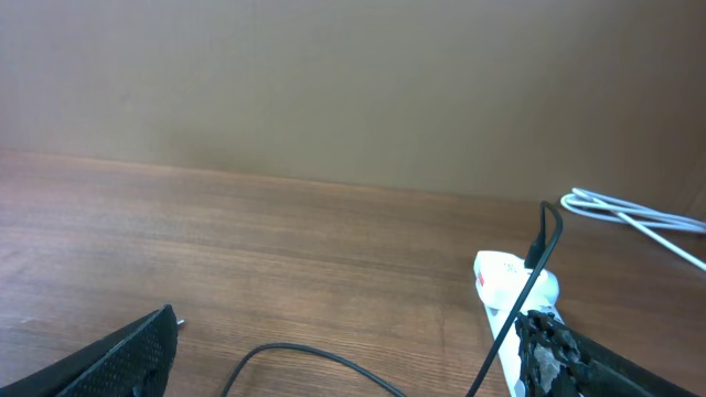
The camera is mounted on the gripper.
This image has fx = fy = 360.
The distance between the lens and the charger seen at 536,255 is 13.2 inches.
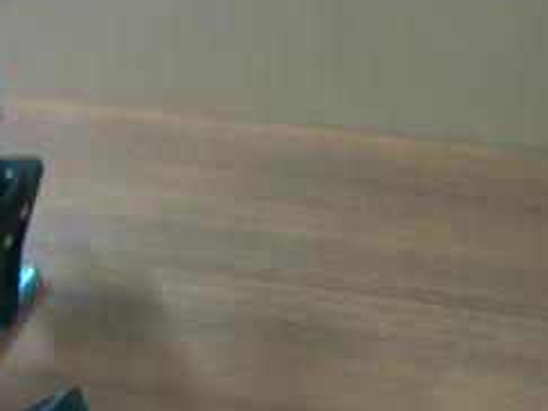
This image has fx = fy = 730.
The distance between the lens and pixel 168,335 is 16.3 inches.
